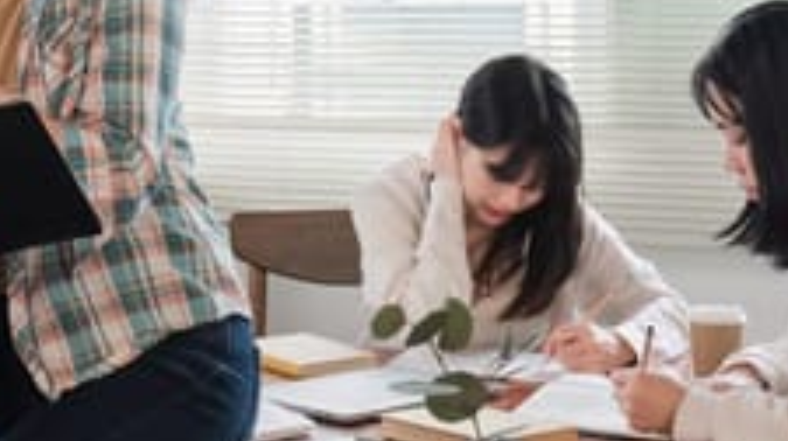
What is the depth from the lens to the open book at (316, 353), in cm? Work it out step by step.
Edge pixels: (259, 356), (376, 356)
Physical span across the line of sight ≈ 15.5 cm
Span in the image = 376 - 259 = 117 px
Focal length ≈ 1900 px
Depth = focal length · physical span / span in the image = 1900 · 15.5 / 117 = 251.7 cm
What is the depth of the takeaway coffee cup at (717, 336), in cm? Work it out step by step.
Edge pixels: (707, 304), (707, 375)
Physical span across the line of sight ≈ 8.4 cm
Span in the image = 375 - 304 = 71 px
Depth = focal length · physical span / span in the image = 1900 · 8.4 / 71 = 224.8 cm
